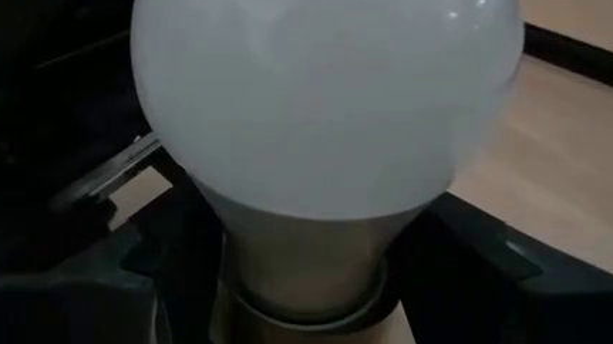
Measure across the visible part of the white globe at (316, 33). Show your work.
Real size ≈ 5.6 cm
Edges: (134, 33), (522, 33)
Apparent size = 522 - 134 = 388 px
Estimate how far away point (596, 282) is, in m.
0.057
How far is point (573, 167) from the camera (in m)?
0.263
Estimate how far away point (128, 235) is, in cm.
7.1
